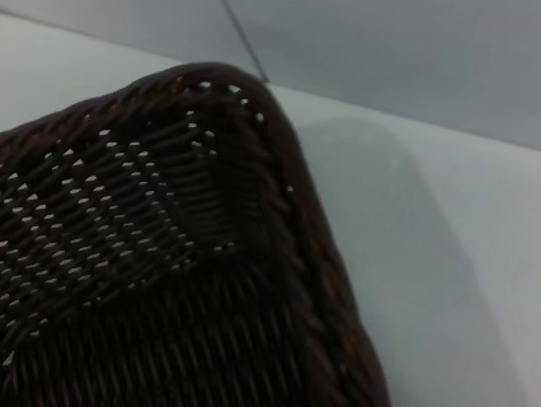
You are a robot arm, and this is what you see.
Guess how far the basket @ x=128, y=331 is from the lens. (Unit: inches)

13 in

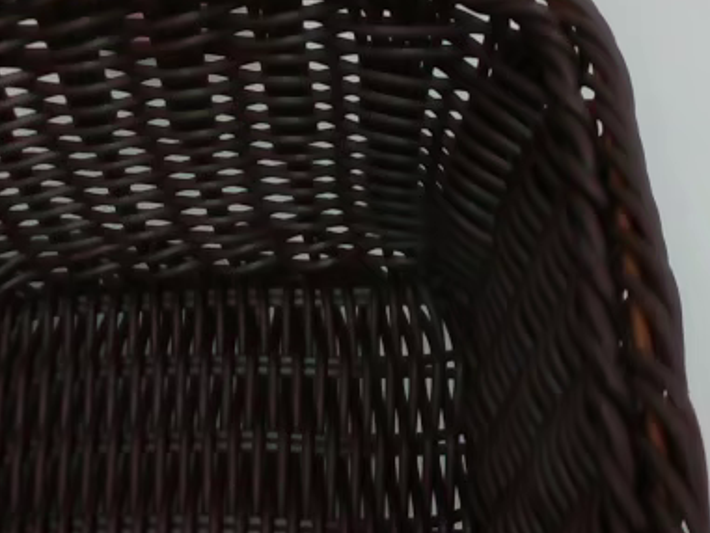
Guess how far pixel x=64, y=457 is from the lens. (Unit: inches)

13 in

